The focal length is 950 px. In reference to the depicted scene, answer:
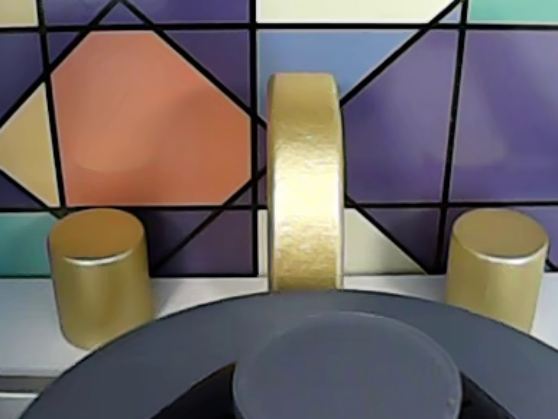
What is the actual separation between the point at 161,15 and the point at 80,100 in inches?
1.49

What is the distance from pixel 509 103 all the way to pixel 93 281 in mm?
137

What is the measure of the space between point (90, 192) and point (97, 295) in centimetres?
4.4

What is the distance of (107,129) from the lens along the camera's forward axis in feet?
0.97

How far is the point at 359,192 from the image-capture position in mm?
307

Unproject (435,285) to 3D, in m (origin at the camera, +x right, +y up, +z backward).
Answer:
(0.052, -0.025, -0.315)

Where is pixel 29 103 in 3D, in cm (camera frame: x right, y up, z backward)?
(-7.7, 3.3, -29.0)

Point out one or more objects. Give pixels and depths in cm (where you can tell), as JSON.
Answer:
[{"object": "dark-gray lid", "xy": [132, 412]}, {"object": "gold faucet", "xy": [304, 182], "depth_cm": 21.9}]

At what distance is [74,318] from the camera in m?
0.28

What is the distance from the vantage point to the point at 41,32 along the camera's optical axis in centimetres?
27.9

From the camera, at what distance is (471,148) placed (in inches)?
11.79

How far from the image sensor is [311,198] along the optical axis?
0.22 meters

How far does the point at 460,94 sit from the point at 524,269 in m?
0.06

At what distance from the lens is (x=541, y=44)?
0.28 meters

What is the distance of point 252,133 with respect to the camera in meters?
0.30
